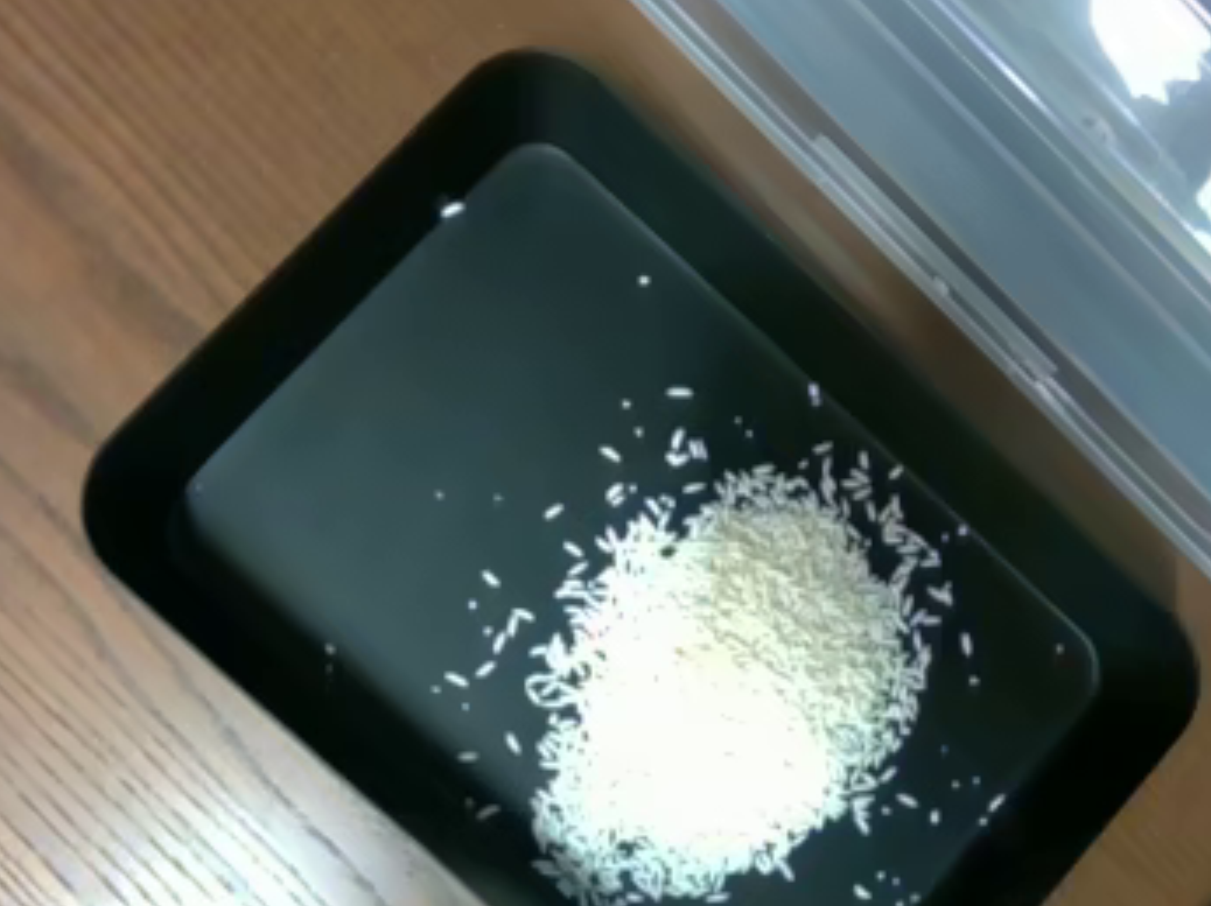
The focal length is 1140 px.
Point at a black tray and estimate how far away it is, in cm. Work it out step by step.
Position in the image: (540, 278)
Endpoints: (427, 845), (874, 339)
Size in pixels = sqrt((874 - 427)^2 + (845 - 339)^2) = 675 px
Physical size ≈ 20.3 cm
Distance = focal length * physical size / size in pixels = 1140 * 20.3 / 675 = 34.3 cm
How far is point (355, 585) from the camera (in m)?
0.339
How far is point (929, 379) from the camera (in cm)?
35.0
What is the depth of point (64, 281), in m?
0.336
